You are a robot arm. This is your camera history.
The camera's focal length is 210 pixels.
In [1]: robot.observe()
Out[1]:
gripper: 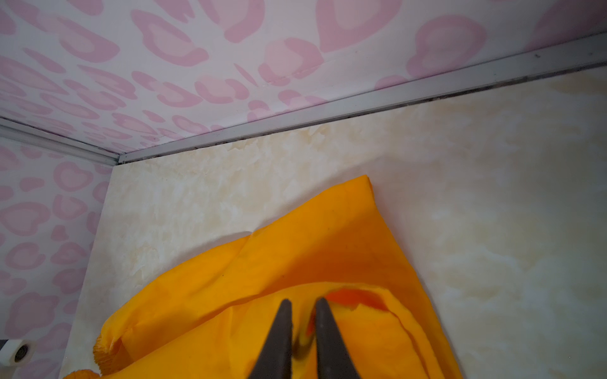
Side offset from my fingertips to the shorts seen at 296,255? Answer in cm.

Left 0.4 cm

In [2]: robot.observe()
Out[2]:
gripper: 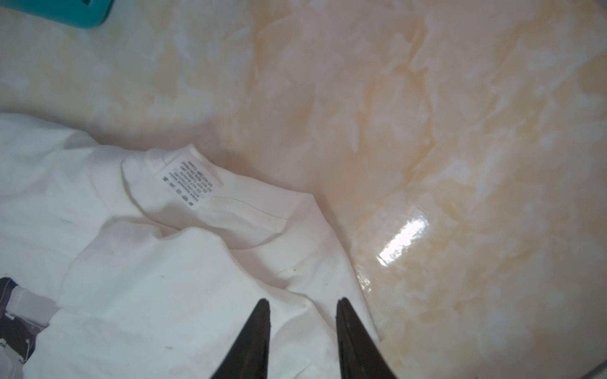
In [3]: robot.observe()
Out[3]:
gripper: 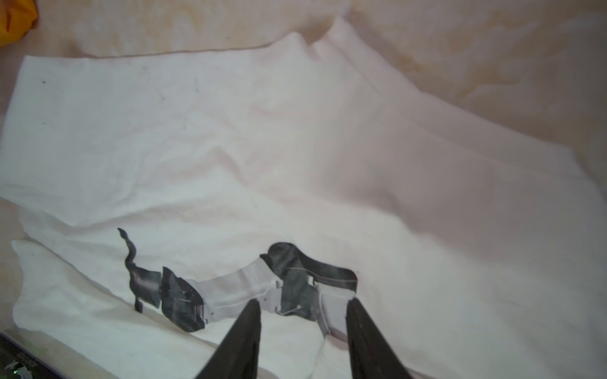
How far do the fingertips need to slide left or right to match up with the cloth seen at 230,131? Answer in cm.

Left 5.4 cm

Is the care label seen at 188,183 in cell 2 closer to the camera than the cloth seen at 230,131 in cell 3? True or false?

True

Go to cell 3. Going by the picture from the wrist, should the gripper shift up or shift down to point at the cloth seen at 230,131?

Up

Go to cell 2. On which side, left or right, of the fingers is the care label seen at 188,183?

Left

